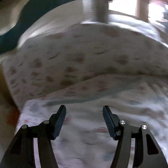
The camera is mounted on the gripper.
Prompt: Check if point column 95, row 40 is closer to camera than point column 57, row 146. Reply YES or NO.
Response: NO.

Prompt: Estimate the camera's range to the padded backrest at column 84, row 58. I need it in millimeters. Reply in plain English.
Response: The estimated depth of the padded backrest at column 84, row 58 from the camera is 203 mm.

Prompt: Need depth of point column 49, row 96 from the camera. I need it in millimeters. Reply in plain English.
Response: Point column 49, row 96 has a depth from the camera of 199 mm.

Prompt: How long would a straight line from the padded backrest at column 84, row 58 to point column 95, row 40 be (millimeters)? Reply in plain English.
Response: Going straight from the padded backrest at column 84, row 58 to point column 95, row 40 covers 57 mm.

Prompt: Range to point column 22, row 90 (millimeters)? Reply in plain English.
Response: The camera sees point column 22, row 90 at a depth of 286 mm.

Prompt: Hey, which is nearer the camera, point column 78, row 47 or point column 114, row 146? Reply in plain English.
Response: Of point column 78, row 47 and point column 114, row 146, the camera is closer to point column 114, row 146.

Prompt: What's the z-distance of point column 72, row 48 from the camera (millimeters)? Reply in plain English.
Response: Point column 72, row 48 sits 180 mm from the camera.

